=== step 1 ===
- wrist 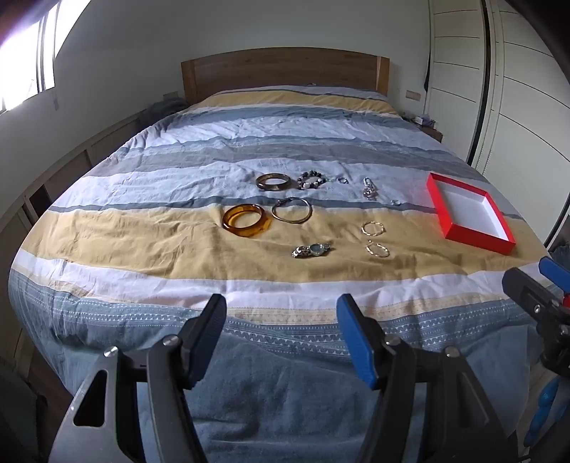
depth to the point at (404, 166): 54 centimeters
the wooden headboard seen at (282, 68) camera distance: 145 centimeters
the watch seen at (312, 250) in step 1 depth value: 32 centimeters
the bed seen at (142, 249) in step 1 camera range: 33 centimeters
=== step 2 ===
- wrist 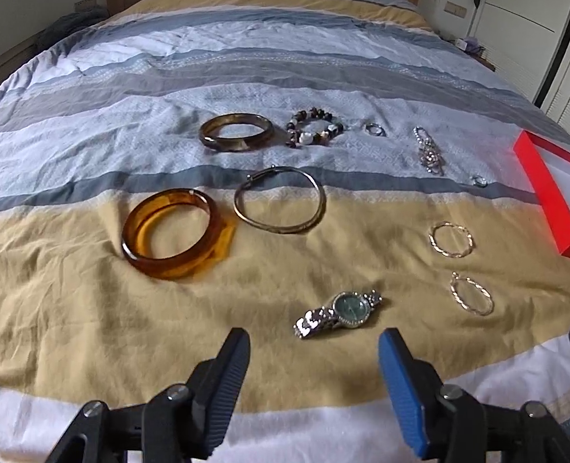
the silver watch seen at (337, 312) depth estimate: 17 centimeters
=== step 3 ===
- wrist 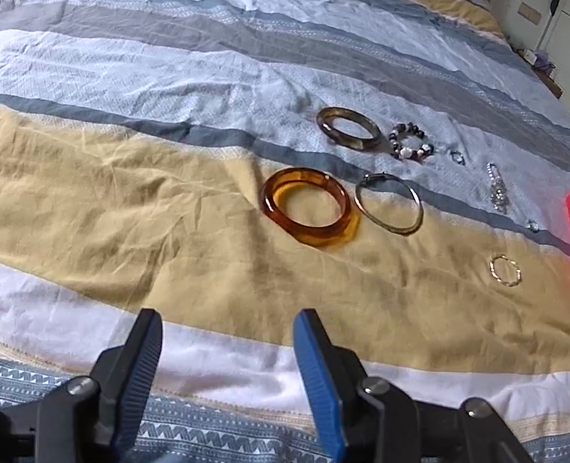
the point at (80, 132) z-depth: 29 centimeters
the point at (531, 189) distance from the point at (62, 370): 57 centimeters
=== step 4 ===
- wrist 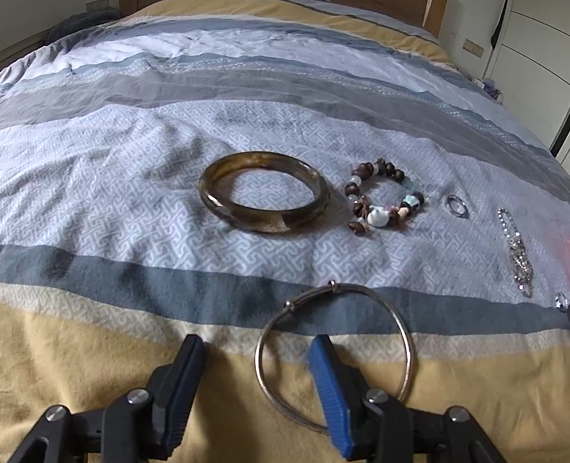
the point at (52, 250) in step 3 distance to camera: 22 centimeters
